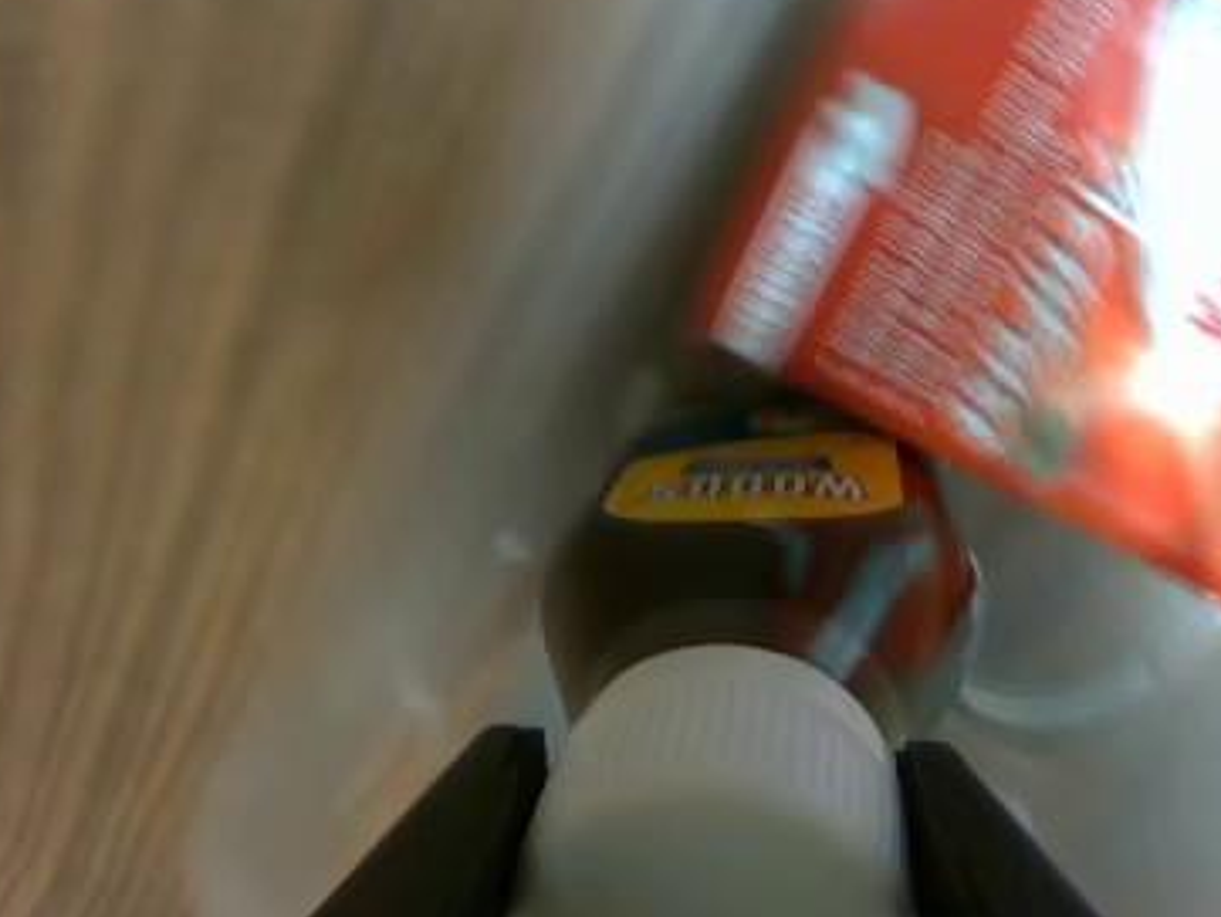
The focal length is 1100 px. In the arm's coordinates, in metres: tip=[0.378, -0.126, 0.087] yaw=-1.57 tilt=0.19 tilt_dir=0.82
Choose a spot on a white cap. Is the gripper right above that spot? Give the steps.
White cap: at (715, 800)
Going straight down, the gripper lands at: (701, 788)
Error right in the image ≈ 0.003 m
Error up in the image ≈ 0.013 m
Image right, in the arm's axes = (cos(yaw), sin(yaw)) = (cos(-1.57), sin(-1.57)) = (0.001, -1.000)
Image up, in the arm's axes = (-sin(yaw), cos(yaw)) = (1.000, 0.001)
Move = error right * image right + error up * image up = 0.003 * (0.001, -1.000) + 0.013 * (1.000, 0.001) = (0.013, -0.003) m
Goal = tip + move = (0.378, -0.126) + (0.013, -0.003) = (0.391, -0.129) m
Distance to move = sqrt(0.013^2 + (-0.003)^2) = 0.013 m
Lined up (within 0.02 m)? 0.013 < 0.02, so yes
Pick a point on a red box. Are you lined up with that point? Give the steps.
Red box: at (1151, 262)
Going straight down, the gripper lands at: (701, 788)
Error right in the image ≈ 0.046 m
Error up in the image ≈ 0.036 m
Image right, in the arm's axes = (cos(yaw), sin(yaw)) = (cos(-1.57), sin(-1.57)) = (0.001, -1.000)
Image up, in the arm's axes = (-sin(yaw), cos(yaw)) = (1.000, 0.001)
Move = error right * image right + error up * image up = 0.046 * (0.001, -1.000) + 0.036 * (1.000, 0.001) = (0.036, -0.046) m
Goal = tip + move = (0.378, -0.126) + (0.036, -0.046) = (0.414, -0.172) m
Distance to move = sqrt(0.036^2 + (-0.046)^2) = 0.058 m
Lined up (within 0.02 m)? 0.058 >= 0.02, so no
